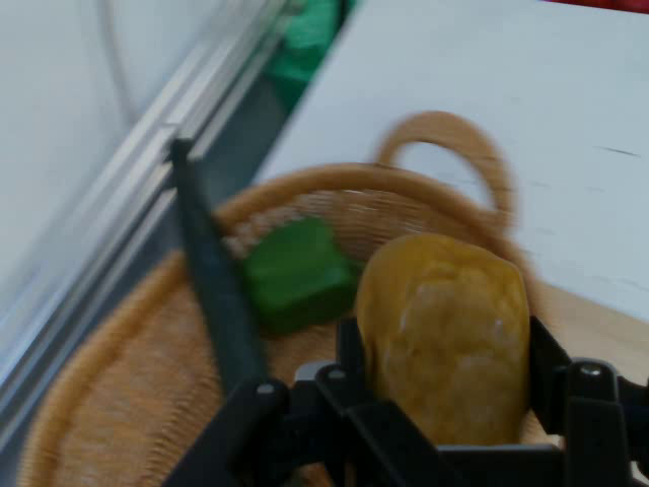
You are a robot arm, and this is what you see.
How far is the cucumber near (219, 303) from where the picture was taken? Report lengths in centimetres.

40.4 cm

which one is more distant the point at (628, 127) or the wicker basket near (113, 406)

The point at (628, 127)

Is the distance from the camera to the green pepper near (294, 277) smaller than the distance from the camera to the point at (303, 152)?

Yes

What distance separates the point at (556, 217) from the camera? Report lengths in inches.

19.4 in

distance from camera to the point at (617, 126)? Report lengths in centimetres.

52.7 cm

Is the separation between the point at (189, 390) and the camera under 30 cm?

No

